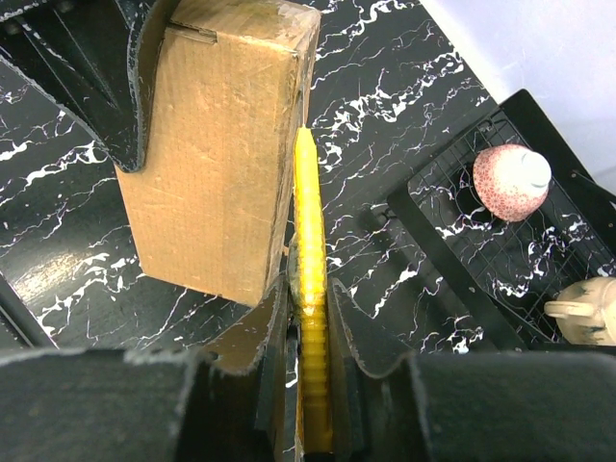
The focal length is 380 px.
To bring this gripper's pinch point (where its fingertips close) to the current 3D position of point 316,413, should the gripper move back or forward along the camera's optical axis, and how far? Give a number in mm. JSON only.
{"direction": "back", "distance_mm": 44}

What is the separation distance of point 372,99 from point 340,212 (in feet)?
0.61

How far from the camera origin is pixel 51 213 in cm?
38.3

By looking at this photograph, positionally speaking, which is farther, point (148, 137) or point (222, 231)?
point (222, 231)

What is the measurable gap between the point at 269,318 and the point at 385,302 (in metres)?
0.40

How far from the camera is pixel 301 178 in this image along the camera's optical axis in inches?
5.55

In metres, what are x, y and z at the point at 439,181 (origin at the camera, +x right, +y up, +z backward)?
(0.187, 0.079, -0.553)

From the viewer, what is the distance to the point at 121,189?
213 millimetres

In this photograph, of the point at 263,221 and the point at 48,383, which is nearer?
the point at 48,383

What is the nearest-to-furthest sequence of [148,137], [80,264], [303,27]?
[303,27] < [148,137] < [80,264]

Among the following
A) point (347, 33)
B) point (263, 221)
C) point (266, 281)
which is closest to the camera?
point (263, 221)

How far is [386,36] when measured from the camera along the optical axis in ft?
1.93

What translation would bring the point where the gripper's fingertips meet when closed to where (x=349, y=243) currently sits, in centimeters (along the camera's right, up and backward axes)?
(5.0, 0.8, -33.4)

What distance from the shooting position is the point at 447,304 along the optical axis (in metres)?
0.51

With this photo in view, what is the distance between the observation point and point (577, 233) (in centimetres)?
62.1

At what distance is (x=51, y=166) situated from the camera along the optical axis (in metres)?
0.39

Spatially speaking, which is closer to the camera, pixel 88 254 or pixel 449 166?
pixel 88 254

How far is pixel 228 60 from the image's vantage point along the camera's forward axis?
146 mm

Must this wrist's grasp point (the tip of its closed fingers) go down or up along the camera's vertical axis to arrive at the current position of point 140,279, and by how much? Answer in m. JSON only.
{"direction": "down", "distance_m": 0.027}

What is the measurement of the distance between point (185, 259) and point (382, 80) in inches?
17.58

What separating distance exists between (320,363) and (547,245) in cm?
60.8

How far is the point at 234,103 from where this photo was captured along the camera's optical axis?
15.9 cm

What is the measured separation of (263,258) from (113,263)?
24.2 cm

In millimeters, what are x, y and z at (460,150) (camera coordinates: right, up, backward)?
(230, 131, -580)

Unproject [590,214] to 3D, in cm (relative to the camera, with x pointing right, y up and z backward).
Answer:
(44.0, 3.3, -58.9)

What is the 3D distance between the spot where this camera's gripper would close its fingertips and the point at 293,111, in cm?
7.3

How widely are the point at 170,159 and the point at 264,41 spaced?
0.08 m
